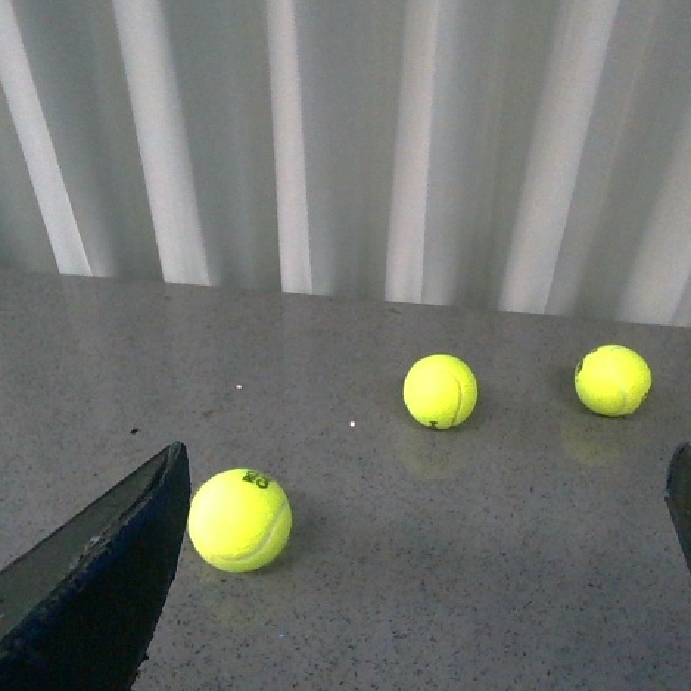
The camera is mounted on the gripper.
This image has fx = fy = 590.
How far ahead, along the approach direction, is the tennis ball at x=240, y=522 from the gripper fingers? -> 0.185 m
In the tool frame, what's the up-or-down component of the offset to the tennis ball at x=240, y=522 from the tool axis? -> down by 0.209 m
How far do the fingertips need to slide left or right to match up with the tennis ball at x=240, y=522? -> left by 0.090 m
